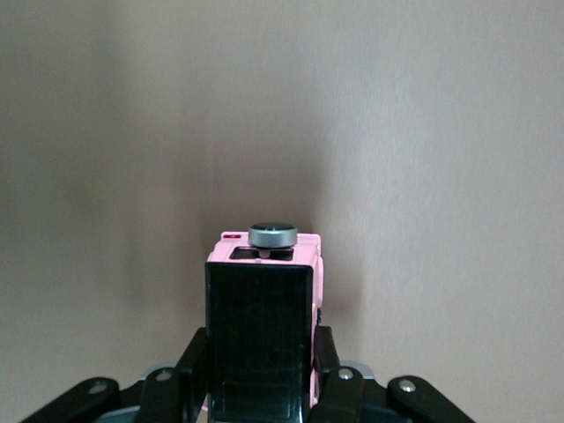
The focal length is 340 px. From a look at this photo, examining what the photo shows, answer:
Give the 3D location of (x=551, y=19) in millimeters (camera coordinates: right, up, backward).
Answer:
(121, 89, -155)

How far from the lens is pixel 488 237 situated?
0.551ft

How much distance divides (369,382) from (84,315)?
0.511 ft

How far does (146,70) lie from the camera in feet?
0.553

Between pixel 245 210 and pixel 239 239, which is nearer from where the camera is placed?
pixel 239 239

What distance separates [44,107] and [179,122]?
7.1 cm

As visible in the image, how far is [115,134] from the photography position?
0.569ft

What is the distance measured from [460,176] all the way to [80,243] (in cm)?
19.9

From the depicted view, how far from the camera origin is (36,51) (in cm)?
17.1

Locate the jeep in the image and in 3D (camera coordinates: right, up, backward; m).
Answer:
(264, 291), at (-0.007, -0.027, -0.124)

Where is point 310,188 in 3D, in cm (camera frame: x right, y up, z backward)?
(1.3, 1.4, -17.0)

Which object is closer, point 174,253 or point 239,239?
point 239,239

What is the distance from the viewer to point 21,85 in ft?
0.569

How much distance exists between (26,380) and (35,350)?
0.019 meters

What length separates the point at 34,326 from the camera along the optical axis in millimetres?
189

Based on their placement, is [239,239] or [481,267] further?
[481,267]

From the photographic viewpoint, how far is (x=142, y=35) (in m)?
0.167

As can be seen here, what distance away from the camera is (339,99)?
6.48 inches
